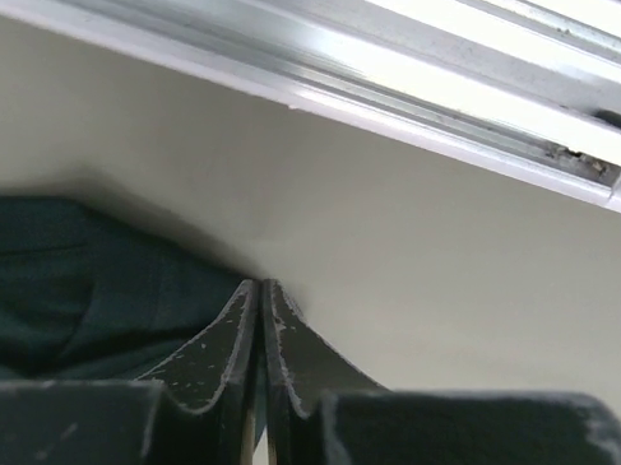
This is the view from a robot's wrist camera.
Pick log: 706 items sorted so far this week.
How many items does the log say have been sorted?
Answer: 706 items
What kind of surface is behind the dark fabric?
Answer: A plain, pale surface
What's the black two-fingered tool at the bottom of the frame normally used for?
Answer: It's used for grasping and holding objects.
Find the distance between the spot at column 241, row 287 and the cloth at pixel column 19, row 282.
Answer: 81 millimeters
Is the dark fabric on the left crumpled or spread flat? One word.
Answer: Crumpled
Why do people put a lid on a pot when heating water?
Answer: A lid traps heat so the water boils faster.
